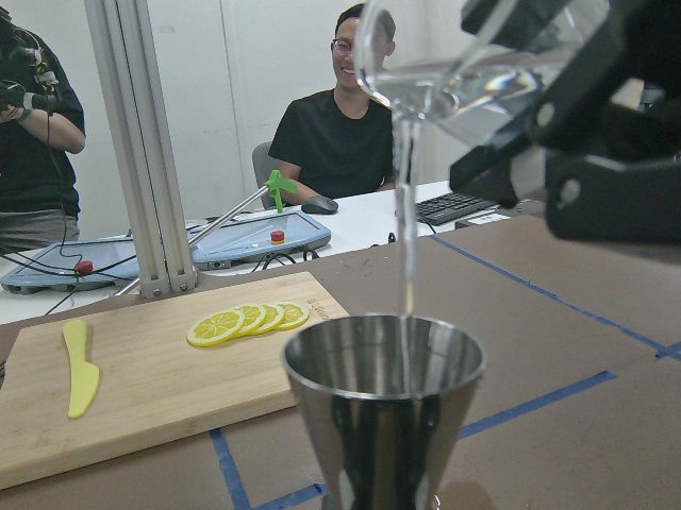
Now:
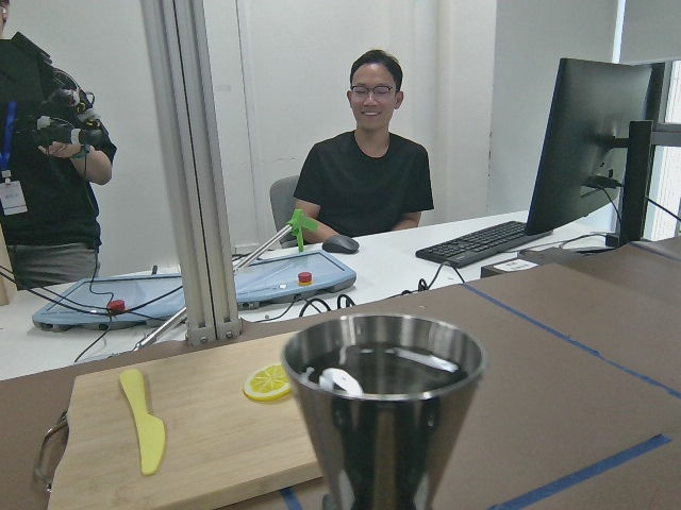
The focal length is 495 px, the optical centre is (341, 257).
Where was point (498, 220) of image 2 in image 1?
hidden
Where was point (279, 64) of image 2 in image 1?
[261, 24]
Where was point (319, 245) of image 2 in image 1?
[299, 207]
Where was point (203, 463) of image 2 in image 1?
[133, 406]
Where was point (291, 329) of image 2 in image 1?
[246, 282]
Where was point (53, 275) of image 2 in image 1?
[29, 241]
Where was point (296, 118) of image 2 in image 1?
[280, 81]
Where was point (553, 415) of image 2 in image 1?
[500, 355]
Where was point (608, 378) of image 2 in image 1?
[562, 320]
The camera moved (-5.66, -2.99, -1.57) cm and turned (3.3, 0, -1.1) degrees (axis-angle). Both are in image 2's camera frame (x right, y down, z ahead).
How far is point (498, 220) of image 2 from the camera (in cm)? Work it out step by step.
Match in image 1: hidden, so can't triangulate
Depth ≈ 159.7 cm
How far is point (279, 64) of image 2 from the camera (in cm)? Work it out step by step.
Match in image 1: (261, 24)
Lens distortion: small
Corrected for the turn = (261, 24) rotated by (-3.3, 0, 1.1) degrees = (267, 57)
Disparity in x = 267 − 279 = -12 px
Pixels from centre = 267 − 341 = -74 px
Depth = (focal length × move right − pixels from centre × move ahead) / disparity = (495 × (-5.66) − (-74) × (-1.57)) / (-12) = (-2801.7 − 116.18) / (-12) = -2917.88 / (-12) = 243.2 cm
